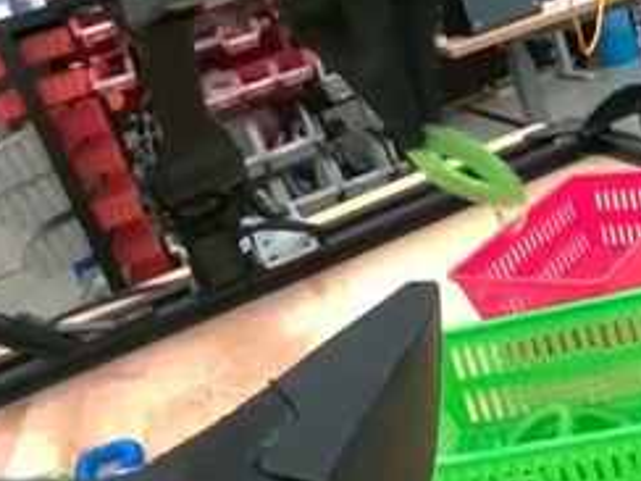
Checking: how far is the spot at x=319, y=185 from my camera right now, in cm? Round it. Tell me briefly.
From the lens, the spot at x=319, y=185 is about 245 cm away.
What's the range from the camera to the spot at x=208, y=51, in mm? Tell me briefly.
The depth of the spot at x=208, y=51 is 2376 mm.
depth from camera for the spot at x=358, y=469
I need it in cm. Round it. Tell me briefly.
From where the picture was taken, the spot at x=358, y=469 is about 7 cm away.
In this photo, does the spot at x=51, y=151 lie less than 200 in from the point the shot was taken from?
yes
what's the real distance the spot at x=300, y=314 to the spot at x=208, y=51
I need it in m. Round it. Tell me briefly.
The 3D distance between the spot at x=300, y=314 and the spot at x=208, y=51 comes to 1.80 m.
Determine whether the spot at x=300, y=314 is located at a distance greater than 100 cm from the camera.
no
